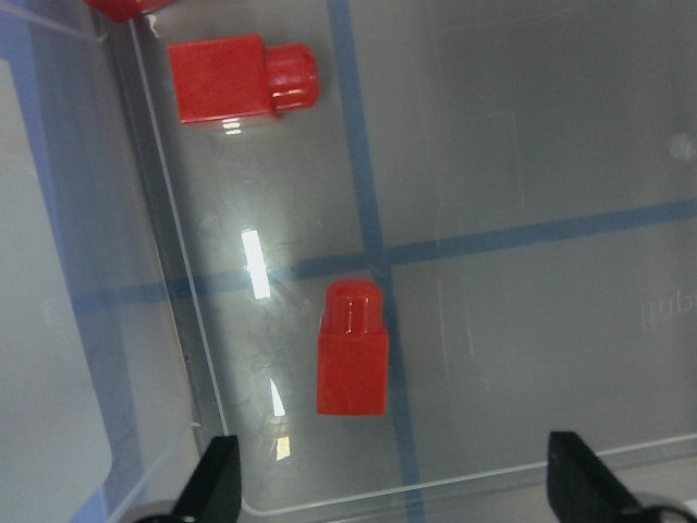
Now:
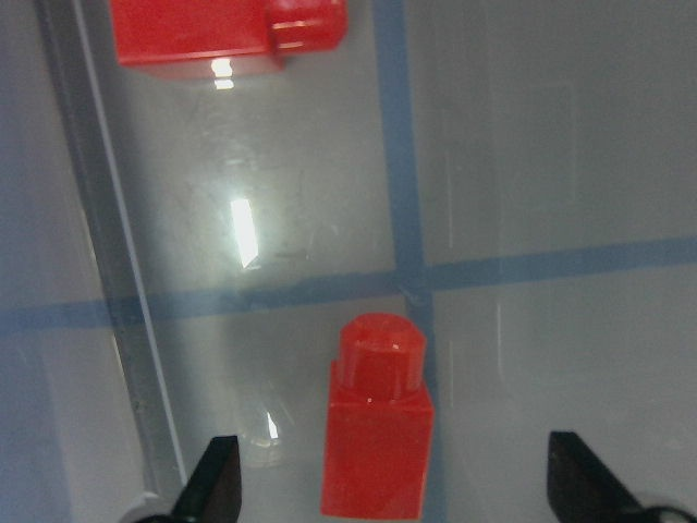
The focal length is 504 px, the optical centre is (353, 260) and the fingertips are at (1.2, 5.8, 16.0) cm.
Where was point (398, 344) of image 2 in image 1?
[364, 295]
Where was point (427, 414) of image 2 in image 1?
[383, 339]
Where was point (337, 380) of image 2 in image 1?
[324, 322]
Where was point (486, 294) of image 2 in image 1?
[430, 266]
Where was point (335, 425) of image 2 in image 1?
[324, 349]
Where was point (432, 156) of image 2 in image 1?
[385, 172]
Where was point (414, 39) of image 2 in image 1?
[367, 97]
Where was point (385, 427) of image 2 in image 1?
[357, 349]
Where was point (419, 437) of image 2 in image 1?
[379, 355]
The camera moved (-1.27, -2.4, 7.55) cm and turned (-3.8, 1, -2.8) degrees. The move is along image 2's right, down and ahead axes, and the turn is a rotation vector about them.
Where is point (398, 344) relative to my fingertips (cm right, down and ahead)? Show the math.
Same point in image 1: (364, 295)
Lens distortion: small
Without the rotation = (364, 295) rotated by (3.8, -1, 2.8) degrees = (354, 262)
Parallax in y = 262 − 344 = -82 px
Pixels from centre = 262 − 260 = 2 px
Depth = (focal length × move down − pixels from centre × move ahead) ÷ parallax = (504 × (-2.4) − 2 × 7.55) ÷ (-82) = (-1209.6 − 15.1) ÷ (-82) = -1224.7 ÷ (-82) = 14.9 cm
Right of the camera = (x − centre x) × depth ÷ focal length = (398 − 353) × 14.9 ÷ 504 = 1.3 cm
Down from the camera = (y − centre y) × depth ÷ focal length = (344 − 260) × 14.9 ÷ 504 = 2.5 cm
Offset = (right, down, depth) − fingertips = (1.3, 2.5, 14.9) − (1.2, 5.8, 16.0) = (0.1, -3.3, -1.1) cm
Between the fingers? no
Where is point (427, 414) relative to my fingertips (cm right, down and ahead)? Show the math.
Same point in image 1: (383, 339)
Lens distortion: small
Without the rotation = (383, 339) rotated by (3.8, -1, 2.8) degrees = (371, 306)
Parallax in y = 306 − 414 = -108 px
Pixels from centre = 306 − 260 = 46 px
Depth = (focal length × move down − pixels from centre × move ahead) ÷ parallax = (504 × (-2.4) − 46 × 7.55) ÷ (-108) = (-1209.6 − 347.3) ÷ (-108) = -1556.9 ÷ (-108) = 14.4 cm
Right of the camera = (x − centre x) × depth ÷ focal length = (427 − 353) × 14.4 ÷ 504 = 2.1 cm
Down from the camera = (y − centre y) × depth ÷ focal length = (414 − 260) × 14.4 ÷ 504 = 4.4 cm
Offset = (right, down, depth) − fingertips = (2.1, 4.4, 14.4) − (1.2, 5.8, 16.0) = (0.9, -1.4, -1.6) cm
Between the fingers? maybe
